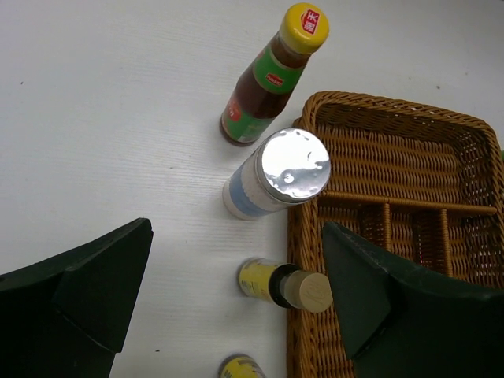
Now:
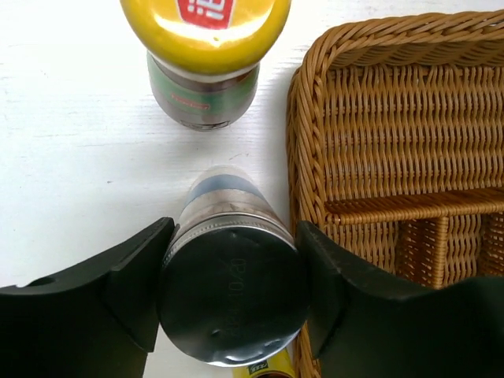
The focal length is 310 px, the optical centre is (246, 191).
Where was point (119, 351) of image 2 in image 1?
on the gripper
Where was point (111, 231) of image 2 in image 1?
[164, 203]
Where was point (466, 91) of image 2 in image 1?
[391, 149]
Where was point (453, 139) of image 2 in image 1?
[387, 175]
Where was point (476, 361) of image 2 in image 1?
on the gripper
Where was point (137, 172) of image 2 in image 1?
[190, 165]
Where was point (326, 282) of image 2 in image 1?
on the gripper
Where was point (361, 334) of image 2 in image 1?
on the gripper
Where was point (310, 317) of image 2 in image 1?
on the gripper
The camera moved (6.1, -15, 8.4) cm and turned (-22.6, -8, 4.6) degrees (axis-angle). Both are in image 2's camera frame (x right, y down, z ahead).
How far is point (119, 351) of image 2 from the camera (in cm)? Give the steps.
Match in image 1: it moves with the camera, so can't triangulate
Depth: about 8.7 cm
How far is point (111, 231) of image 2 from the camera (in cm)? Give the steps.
Match in image 1: (164, 203)
Lens distortion: small
Corrected for the turn = (164, 203) rotated by (22.6, 8, -4.6) degrees = (202, 82)
Disparity in y = 82 - 231 = -149 px
Pixels from centre = 82 - 191 = -109 px
Depth = (focal length * move down - pixels from centre * move ahead) / disparity = (310 * (-15) - (-109) * 8.4) / (-149) = (-4650 - (-915.6)) / (-149) = -3734.4 / (-149) = 25.1 cm
